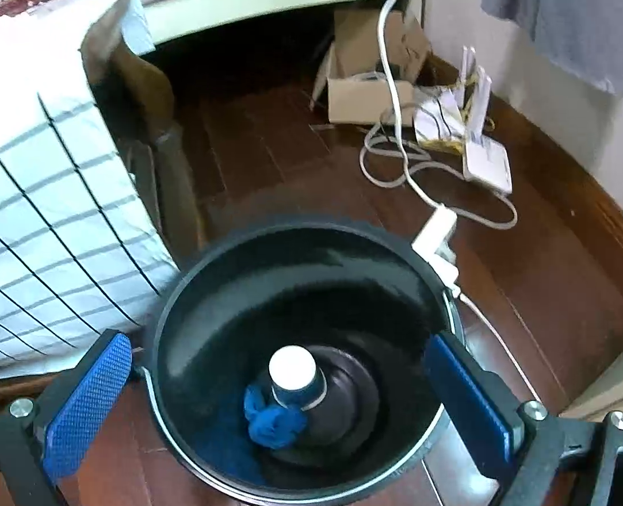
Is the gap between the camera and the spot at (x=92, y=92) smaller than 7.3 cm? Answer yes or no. no
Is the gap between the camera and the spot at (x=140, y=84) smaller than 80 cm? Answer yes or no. yes
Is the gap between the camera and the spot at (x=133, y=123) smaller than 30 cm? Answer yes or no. no
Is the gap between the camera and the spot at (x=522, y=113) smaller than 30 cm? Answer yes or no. no
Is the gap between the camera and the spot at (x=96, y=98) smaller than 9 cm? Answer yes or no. no
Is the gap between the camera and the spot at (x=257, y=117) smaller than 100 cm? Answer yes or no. yes
